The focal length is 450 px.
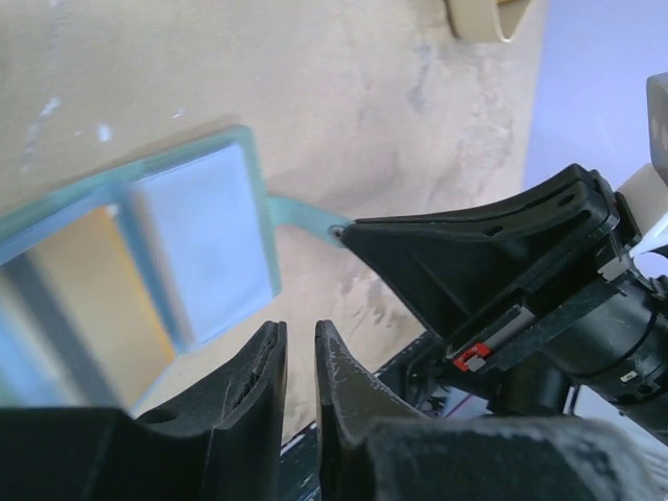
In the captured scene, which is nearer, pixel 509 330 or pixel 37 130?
pixel 37 130

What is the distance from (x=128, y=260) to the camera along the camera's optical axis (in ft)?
0.665

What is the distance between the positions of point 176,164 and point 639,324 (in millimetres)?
224

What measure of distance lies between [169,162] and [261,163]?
59 millimetres

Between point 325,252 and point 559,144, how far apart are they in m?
0.504

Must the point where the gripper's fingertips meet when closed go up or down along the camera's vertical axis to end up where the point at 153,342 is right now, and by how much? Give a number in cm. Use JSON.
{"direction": "down", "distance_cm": 2.0}

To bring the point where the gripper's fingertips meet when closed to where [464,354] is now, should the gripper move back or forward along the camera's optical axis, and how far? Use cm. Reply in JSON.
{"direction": "forward", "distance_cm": 7.4}

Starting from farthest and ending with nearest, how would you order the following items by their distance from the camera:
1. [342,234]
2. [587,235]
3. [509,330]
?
[342,234] > [509,330] > [587,235]

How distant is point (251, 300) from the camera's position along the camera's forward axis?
258 mm

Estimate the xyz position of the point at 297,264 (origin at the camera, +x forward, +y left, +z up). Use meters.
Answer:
(0.301, 0.024, -0.009)

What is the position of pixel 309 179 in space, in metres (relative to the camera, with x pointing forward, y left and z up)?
(0.291, 0.016, 0.046)

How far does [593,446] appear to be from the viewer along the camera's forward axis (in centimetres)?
3.2

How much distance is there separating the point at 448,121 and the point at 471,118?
2.37 inches

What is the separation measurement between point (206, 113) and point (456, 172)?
1.065 feet

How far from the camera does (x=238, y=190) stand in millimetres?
245

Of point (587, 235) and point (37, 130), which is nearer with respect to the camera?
point (37, 130)

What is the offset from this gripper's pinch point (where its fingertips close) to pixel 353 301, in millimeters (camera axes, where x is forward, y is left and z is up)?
(221, -27, -15)

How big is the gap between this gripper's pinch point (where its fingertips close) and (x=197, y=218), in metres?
0.105

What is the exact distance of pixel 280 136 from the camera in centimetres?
26.2

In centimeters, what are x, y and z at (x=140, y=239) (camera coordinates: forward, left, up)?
(20.5, 9.0, 0.5)

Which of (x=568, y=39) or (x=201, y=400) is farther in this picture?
(x=568, y=39)

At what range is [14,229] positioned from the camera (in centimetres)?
16.3

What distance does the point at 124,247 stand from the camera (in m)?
0.200

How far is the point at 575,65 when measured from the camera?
0.627 metres

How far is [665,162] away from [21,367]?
0.267 meters

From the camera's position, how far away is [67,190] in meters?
0.175

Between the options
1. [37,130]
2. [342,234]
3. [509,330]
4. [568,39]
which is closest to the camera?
[37,130]
